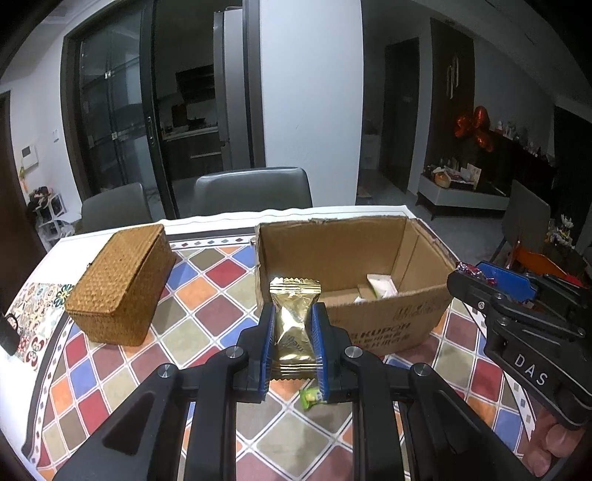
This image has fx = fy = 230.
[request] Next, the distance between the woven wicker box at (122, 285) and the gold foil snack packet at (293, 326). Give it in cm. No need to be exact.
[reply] 33
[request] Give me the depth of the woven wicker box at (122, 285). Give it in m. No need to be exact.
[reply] 0.29
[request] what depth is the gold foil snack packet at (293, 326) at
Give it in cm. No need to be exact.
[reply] 11
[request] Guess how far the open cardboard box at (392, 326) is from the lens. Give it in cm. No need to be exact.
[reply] 23
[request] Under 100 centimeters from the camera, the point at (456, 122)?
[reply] No.
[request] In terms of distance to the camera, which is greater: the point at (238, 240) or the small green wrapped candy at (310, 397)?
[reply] point at (238, 240)
